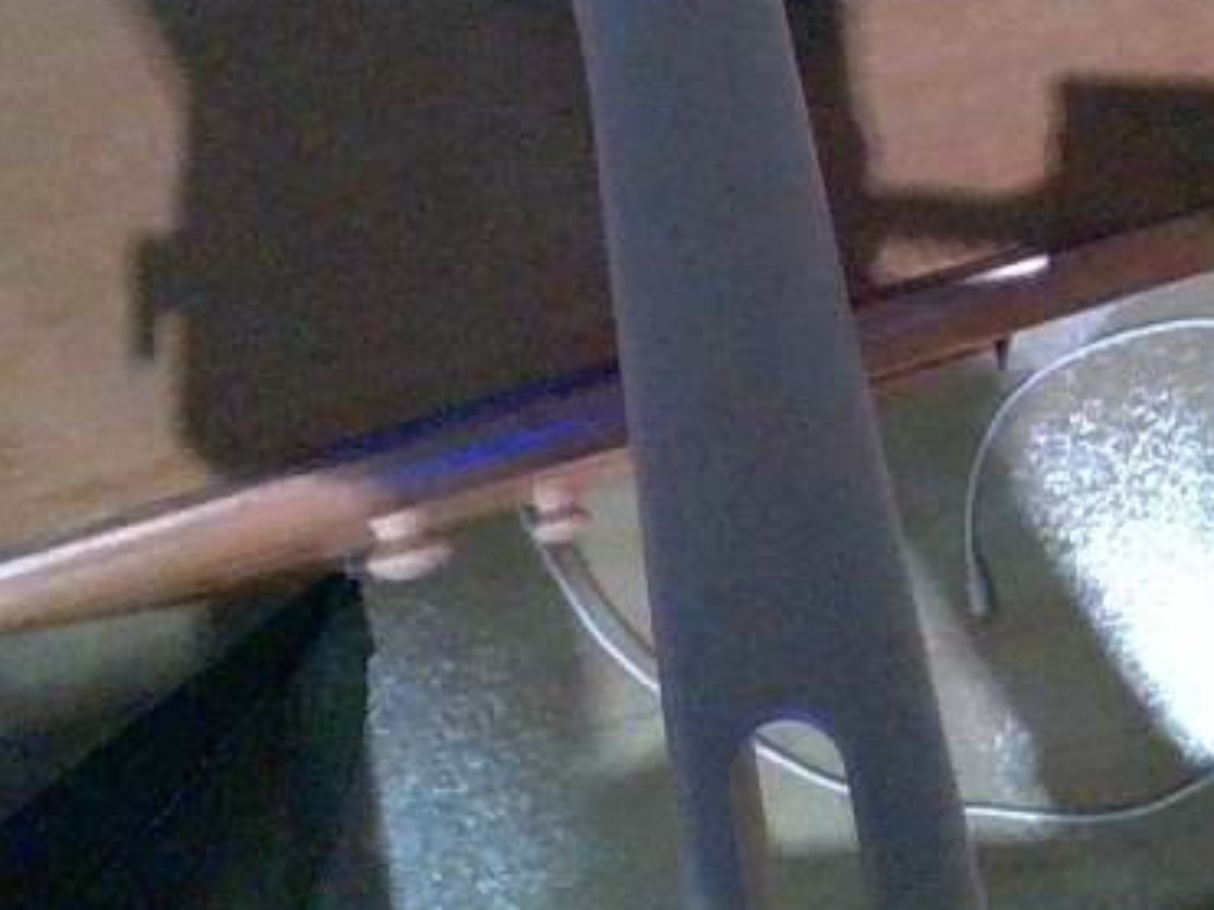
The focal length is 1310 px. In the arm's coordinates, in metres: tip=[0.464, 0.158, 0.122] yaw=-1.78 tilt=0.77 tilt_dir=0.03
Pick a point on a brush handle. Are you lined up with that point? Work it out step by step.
Brush handle: at (669, 90)
Going straight down, the gripper lands at: (912, 624)
Gap right in the picture ≈ -0.028 m
Gap up in the picture ≈ 0.059 m
Picture right, in the arm's axes = (cos(yaw), sin(yaw)) = (cos(-1.78), sin(-1.78)) = (-0.208, -0.978)
Picture up, in the arm's axes = (-sin(yaw), cos(yaw)) = (0.978, -0.208)
Move = gap right × picture right + gap up × picture up = -0.028 × (-0.208, -0.978) + 0.059 × (0.978, -0.208) = (0.064, 0.015) m
Goal = tip + move = (0.464, 0.158) + (0.064, 0.015) = (0.528, 0.173) m
Distance to move = √(0.064² + 0.015²) = 0.066 m
Lined up (within 0.02 m)? 0.066 ≥ 0.02, so no
